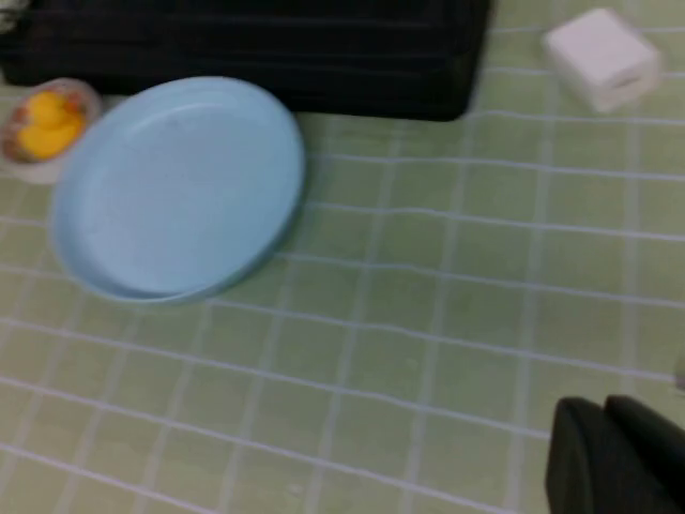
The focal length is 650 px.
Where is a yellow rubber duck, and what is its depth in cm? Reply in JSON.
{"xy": [56, 125], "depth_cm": 49.4}
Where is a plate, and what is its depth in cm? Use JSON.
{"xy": [177, 195], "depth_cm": 46.4}
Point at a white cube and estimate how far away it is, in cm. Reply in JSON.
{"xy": [600, 56], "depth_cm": 40.9}
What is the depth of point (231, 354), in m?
0.396
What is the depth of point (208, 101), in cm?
49.1
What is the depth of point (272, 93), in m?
0.479
